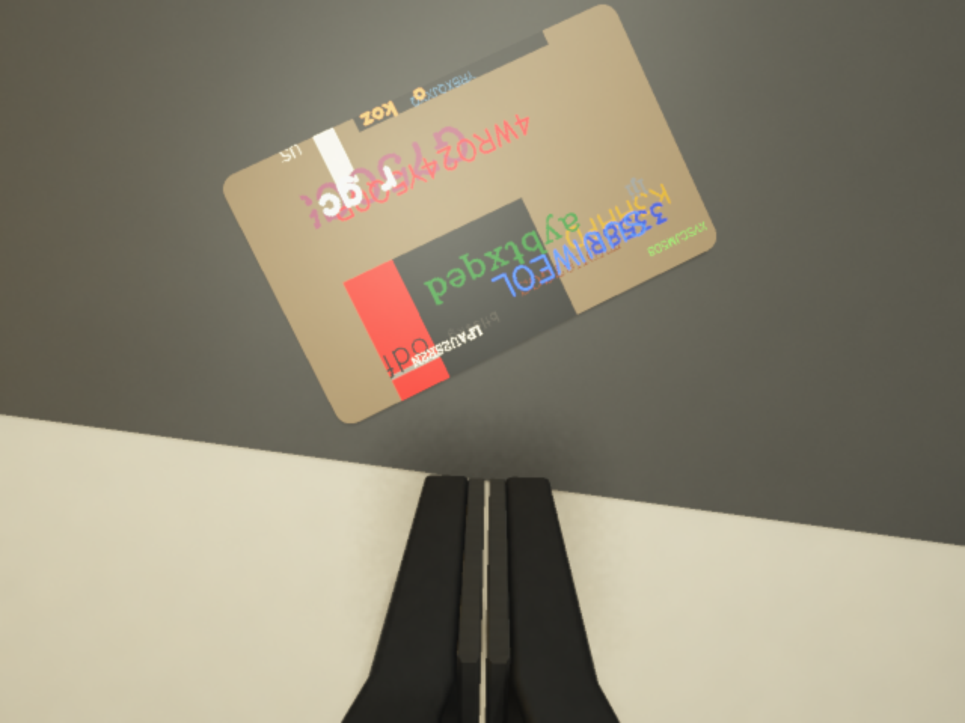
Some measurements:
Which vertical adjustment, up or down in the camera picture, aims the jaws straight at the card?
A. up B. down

A.

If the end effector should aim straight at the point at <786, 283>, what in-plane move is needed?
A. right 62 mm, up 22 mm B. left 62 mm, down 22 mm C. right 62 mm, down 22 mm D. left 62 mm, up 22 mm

A.

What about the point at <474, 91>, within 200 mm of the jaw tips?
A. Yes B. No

A.

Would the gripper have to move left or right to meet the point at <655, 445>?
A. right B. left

A.

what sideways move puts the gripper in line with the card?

left 4 mm

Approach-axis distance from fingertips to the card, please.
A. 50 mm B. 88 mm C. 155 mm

A.

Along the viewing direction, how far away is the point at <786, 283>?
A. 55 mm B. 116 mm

B.

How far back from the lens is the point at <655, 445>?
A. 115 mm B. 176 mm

A.

